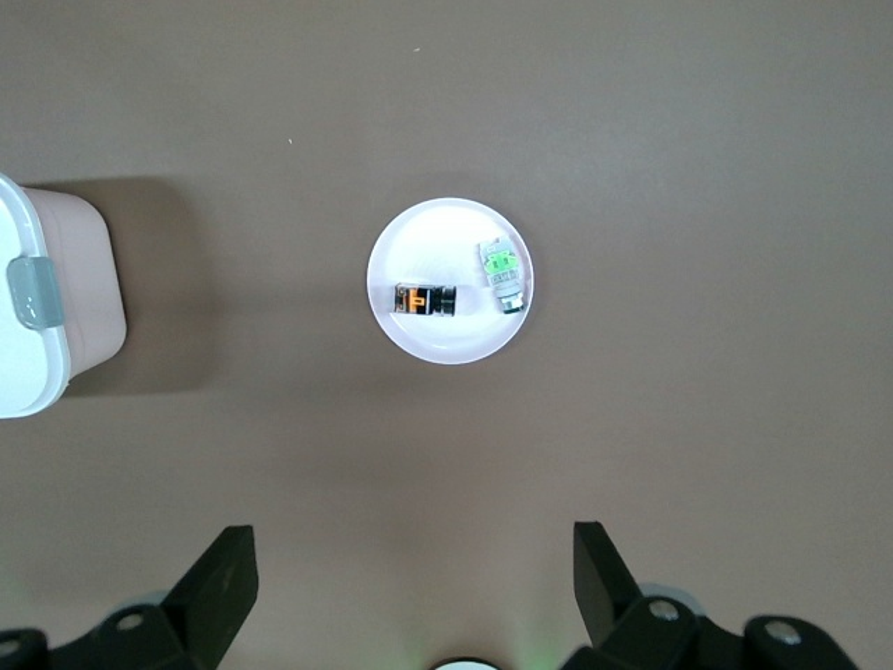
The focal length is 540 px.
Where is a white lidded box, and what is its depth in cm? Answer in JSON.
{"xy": [42, 293], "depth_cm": 48.5}
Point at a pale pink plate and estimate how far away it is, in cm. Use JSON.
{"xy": [447, 351], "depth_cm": 62.3}
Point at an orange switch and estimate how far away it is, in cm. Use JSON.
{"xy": [426, 302], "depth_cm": 58.4}
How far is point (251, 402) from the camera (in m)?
0.662
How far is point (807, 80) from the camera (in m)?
0.546
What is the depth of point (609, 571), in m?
0.120
